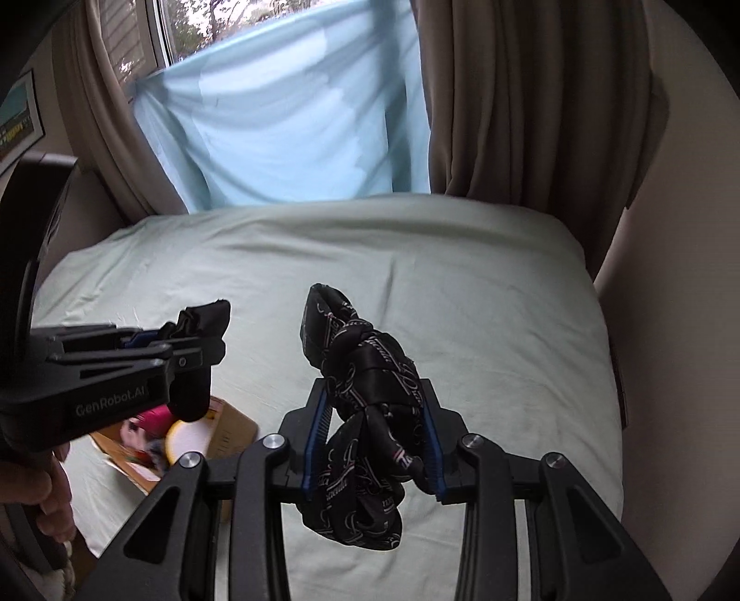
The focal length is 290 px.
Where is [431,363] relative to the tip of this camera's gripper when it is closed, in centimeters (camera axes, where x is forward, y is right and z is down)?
(27.8, 8.6, 3.3)

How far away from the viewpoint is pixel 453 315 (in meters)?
0.454

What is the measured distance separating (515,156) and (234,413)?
758 millimetres

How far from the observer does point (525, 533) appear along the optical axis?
0.750 feet

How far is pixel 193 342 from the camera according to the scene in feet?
0.446

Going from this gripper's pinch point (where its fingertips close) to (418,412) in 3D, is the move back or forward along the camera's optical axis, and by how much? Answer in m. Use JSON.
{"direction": "back", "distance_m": 0.028}

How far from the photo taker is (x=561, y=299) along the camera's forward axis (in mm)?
432

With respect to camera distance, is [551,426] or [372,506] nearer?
[372,506]

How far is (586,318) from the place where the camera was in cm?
40.0

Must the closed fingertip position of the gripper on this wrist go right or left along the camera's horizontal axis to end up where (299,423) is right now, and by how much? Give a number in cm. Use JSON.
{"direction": "left", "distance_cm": 2.6}

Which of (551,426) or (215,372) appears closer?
(551,426)

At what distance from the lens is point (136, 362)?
0.086 meters

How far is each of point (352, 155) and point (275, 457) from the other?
0.946 meters

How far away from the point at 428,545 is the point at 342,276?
18.58 inches

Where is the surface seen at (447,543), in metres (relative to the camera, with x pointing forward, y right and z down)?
(0.246, 0.089, 0.266)

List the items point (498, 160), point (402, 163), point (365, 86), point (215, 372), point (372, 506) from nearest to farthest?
1. point (372, 506)
2. point (215, 372)
3. point (498, 160)
4. point (365, 86)
5. point (402, 163)

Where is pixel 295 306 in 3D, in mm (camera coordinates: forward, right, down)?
(517, -140, -17)

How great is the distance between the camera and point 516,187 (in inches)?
23.68

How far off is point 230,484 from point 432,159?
728 mm

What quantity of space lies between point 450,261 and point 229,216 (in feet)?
2.159

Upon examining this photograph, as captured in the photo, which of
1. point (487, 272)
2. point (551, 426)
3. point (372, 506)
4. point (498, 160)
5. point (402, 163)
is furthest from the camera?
point (402, 163)

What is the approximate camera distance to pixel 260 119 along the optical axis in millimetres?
746

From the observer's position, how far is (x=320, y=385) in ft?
0.382

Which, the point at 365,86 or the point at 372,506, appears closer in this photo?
the point at 372,506

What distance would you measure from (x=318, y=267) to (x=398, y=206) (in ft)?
0.734

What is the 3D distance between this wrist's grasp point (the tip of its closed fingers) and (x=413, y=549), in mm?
269

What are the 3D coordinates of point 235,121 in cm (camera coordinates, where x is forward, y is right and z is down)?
(75.7, -48.7, -69.6)
